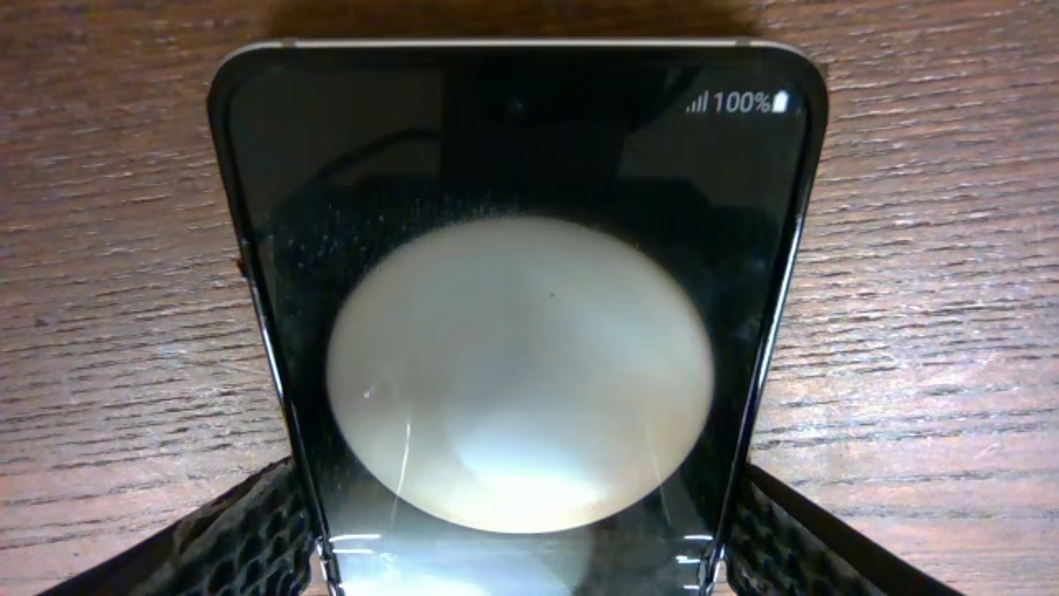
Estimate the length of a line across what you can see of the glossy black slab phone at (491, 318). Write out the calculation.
Real size ≈ 7.4 cm
Endpoints: (261, 319), (779, 317)
Size in pixels = √((779 − 261)² + (319 − 317)²) = 518 px
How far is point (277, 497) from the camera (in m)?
0.082
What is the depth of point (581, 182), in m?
0.067
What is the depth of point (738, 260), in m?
0.072
